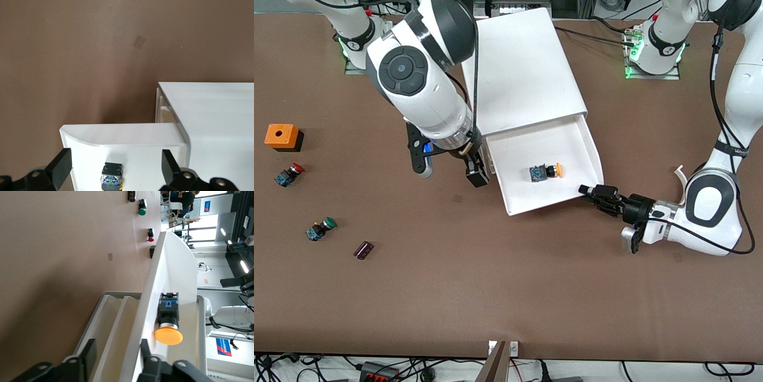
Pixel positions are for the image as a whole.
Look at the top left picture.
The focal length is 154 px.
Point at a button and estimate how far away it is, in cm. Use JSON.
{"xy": [111, 177], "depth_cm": 26.9}
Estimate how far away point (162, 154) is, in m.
0.140
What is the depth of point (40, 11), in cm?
39.1
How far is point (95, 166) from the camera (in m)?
0.299
